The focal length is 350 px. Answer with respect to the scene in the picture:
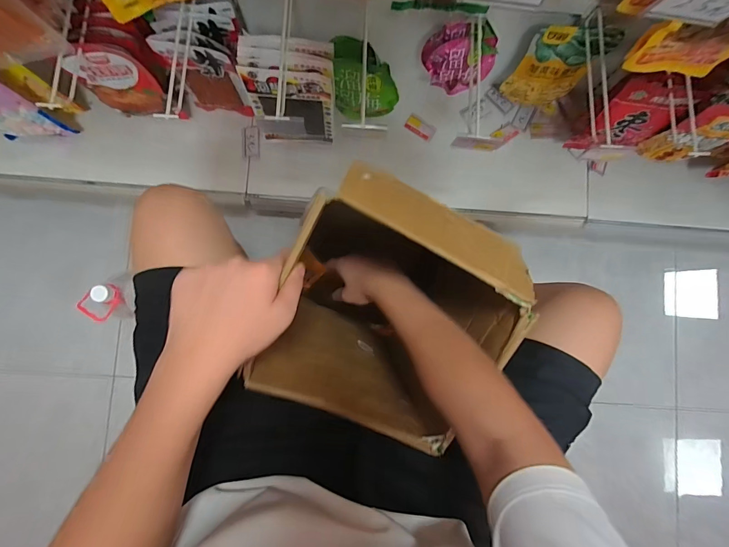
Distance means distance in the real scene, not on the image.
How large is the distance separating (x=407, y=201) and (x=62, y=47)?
26.36 inches

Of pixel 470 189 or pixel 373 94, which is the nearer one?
pixel 373 94

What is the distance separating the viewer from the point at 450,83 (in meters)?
0.800

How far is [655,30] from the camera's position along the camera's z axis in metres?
0.511

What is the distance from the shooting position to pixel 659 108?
27.81 inches

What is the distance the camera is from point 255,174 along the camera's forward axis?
91.2cm

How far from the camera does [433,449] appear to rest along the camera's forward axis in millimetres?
417

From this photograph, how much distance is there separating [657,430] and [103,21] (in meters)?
1.678

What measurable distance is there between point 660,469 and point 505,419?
1113 millimetres

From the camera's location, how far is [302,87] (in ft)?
2.177

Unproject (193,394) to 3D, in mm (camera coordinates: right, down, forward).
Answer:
(-131, 93, 272)

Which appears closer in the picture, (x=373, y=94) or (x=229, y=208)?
(x=373, y=94)

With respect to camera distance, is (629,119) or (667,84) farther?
(629,119)

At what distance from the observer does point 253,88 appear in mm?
678

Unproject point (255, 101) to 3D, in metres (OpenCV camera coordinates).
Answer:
(-0.222, -0.352, 0.723)

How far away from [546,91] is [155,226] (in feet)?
2.895

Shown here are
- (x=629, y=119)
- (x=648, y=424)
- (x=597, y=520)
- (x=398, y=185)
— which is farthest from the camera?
(x=648, y=424)

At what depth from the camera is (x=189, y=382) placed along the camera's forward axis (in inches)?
10.65

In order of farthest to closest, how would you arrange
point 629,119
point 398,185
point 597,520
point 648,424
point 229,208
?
point 648,424 > point 229,208 > point 629,119 > point 398,185 > point 597,520

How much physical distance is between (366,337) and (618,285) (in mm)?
845

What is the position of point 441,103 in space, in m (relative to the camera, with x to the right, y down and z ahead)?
(0.214, -0.469, 0.978)

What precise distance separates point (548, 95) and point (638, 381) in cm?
86.0

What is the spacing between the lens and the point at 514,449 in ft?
0.975
